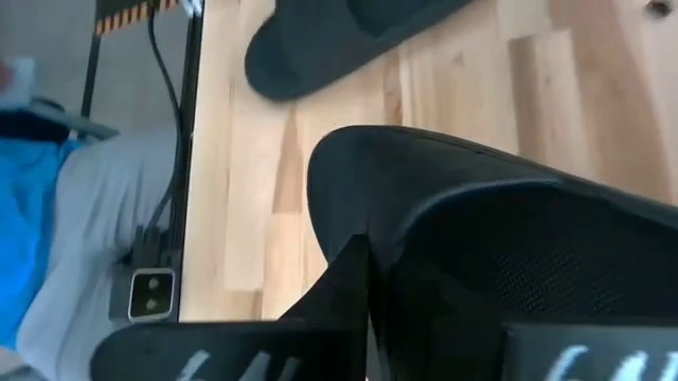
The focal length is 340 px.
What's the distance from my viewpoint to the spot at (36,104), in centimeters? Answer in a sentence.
From the viewpoint of this photo, the spot at (36,104) is 61.4 centimeters away.
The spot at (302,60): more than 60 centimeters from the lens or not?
Nope.
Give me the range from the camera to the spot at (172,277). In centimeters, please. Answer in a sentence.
The range from the camera to the spot at (172,277) is 33.0 centimeters.
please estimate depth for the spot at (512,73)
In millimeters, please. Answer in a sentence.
The spot at (512,73) sits 268 millimeters from the camera.
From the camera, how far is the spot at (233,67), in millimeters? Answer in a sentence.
The depth of the spot at (233,67) is 370 millimeters.
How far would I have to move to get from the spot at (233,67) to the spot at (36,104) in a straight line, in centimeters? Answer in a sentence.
The 3D distance between the spot at (233,67) and the spot at (36,104) comes to 50.3 centimeters.
